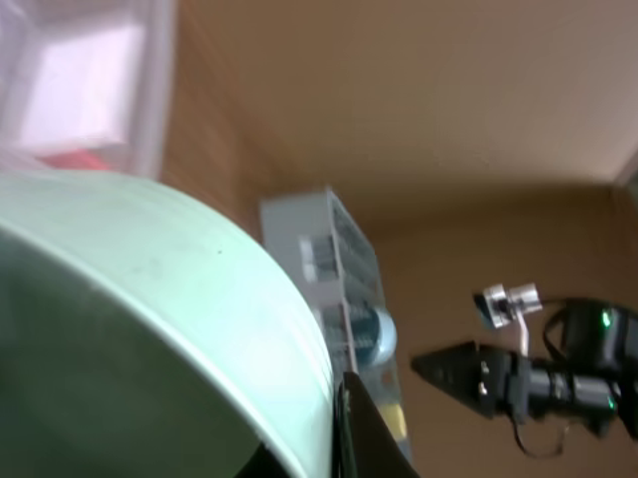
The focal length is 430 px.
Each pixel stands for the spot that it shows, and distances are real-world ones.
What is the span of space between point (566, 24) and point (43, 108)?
2.115 ft

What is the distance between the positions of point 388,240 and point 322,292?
56.6 cm

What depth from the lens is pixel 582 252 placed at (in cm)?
97.1

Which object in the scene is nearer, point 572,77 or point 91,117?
point 91,117

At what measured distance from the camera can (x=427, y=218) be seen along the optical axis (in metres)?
1.087

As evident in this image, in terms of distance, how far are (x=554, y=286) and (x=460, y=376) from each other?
0.692 metres

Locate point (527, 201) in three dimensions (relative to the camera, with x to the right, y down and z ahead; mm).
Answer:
(516, -94, 1052)

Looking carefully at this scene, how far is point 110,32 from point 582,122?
830 mm

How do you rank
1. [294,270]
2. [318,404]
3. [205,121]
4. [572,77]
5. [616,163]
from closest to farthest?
[318,404] → [205,121] → [294,270] → [572,77] → [616,163]

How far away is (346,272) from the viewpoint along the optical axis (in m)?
0.637

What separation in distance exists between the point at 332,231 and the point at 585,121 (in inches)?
22.06

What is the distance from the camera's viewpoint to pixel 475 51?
0.613 m

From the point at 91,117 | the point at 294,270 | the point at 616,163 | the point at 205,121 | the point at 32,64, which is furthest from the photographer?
the point at 616,163

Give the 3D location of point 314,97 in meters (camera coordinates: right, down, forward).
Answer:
(-0.007, -0.223, 0.680)

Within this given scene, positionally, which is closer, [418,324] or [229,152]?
[229,152]

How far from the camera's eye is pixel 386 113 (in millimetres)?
726

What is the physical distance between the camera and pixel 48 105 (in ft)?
0.705

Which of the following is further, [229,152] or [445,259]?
[445,259]

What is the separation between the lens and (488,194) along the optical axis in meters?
1.003

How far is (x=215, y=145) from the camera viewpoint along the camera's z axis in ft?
1.669

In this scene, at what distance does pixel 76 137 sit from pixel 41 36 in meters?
0.090

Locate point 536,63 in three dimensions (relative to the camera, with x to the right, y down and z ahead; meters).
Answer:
(0.331, -0.268, 0.642)

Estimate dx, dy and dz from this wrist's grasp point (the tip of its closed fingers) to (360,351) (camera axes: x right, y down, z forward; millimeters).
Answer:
(60, 131, 536)

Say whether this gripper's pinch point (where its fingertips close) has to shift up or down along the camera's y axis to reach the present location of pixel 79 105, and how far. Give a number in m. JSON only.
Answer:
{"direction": "up", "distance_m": 0.098}

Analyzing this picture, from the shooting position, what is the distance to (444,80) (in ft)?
2.181

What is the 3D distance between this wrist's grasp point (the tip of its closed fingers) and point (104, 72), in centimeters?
20.0

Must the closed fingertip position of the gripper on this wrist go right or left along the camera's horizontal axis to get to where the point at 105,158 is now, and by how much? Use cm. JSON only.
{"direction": "left", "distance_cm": 9.4}
